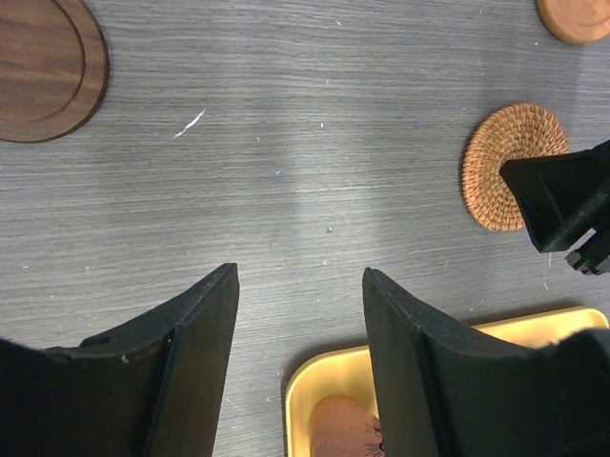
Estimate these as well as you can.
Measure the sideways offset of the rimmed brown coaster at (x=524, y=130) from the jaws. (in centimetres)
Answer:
Measured sideways from the fingers, the position of the rimmed brown coaster at (x=524, y=130) is 16.8 centimetres to the right.
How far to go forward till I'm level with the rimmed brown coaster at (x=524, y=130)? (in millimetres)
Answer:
The approach-axis offset between the TCP and the rimmed brown coaster at (x=524, y=130) is 155 millimetres.
